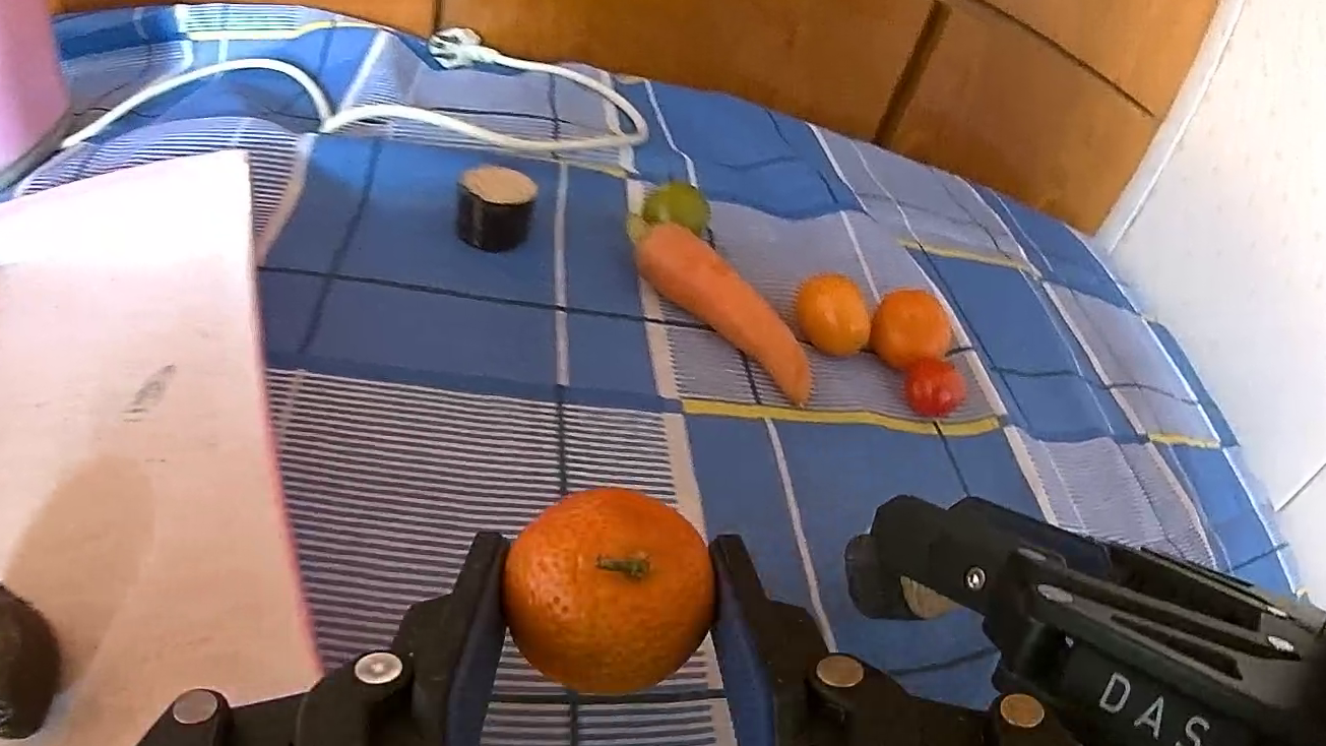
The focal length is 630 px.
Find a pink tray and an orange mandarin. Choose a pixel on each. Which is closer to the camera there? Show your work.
Pink tray: at (104, 388), depth ≈ 16.6 cm
Orange mandarin: at (609, 622), depth ≈ 9.7 cm
Depths: 9.7 < 16.6
Answer: orange mandarin
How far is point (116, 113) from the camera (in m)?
0.272
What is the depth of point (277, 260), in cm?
23.1
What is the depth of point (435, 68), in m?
0.387
